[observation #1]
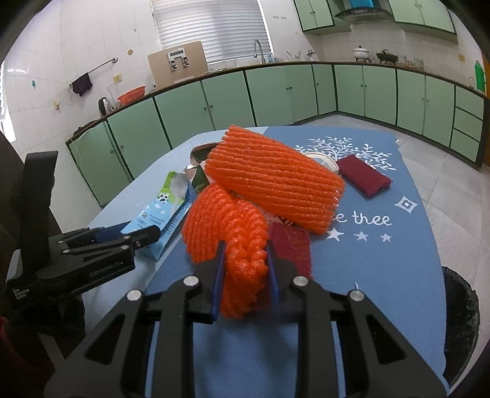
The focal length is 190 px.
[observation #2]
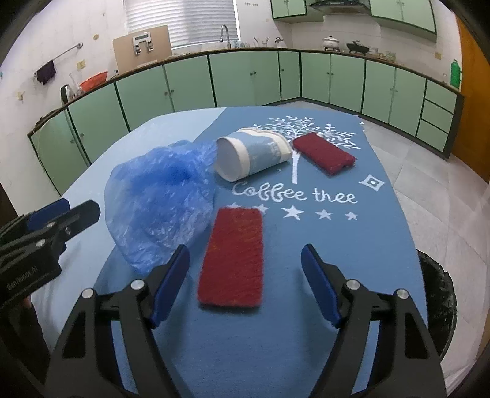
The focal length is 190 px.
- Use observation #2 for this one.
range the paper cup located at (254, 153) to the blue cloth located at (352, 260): 13.9 centimeters
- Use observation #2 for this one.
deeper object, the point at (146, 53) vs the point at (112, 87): the point at (146, 53)
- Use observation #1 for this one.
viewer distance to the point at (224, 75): 143.4 centimeters
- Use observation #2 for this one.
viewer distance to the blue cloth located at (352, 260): 12.4 centimeters
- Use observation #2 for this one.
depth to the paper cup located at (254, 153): 19.2 centimeters
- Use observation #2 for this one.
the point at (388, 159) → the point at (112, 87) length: 222.8 centimeters
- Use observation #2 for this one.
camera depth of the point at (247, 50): 149.4 centimeters
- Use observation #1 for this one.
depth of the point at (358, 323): 4.8 centimeters
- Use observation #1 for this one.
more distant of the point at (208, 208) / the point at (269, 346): the point at (208, 208)
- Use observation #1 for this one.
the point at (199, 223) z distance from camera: 14.3 centimeters
